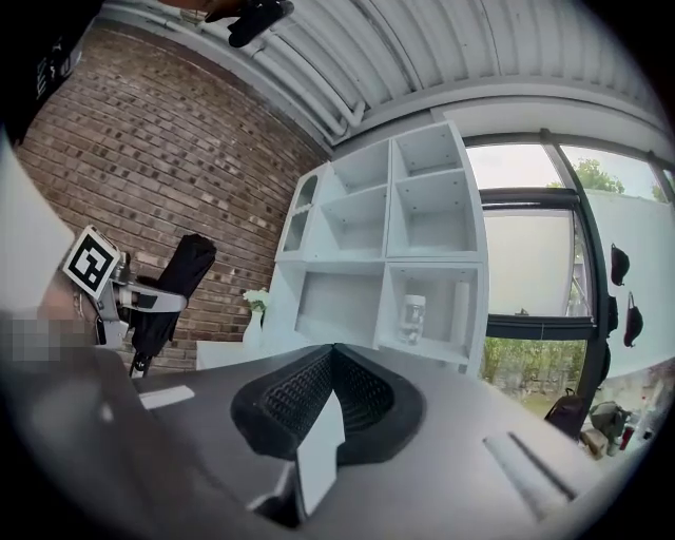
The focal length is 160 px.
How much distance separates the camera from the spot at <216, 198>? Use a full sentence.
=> The distance from the camera to the spot at <216, 198> is 29.4in.
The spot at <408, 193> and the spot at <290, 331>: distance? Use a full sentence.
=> In the real scene, the spot at <408, 193> and the spot at <290, 331> are separated by 41.2in, point to point.
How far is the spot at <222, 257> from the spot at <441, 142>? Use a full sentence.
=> The distance from the spot at <222, 257> to the spot at <441, 142> is 50.7in.
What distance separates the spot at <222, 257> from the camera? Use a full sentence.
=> The distance from the camera to the spot at <222, 257> is 31.4in.
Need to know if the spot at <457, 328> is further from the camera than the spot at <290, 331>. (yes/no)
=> no
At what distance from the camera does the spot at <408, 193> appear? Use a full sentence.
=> The photo places the spot at <408, 193> at a depth of 23.0in.
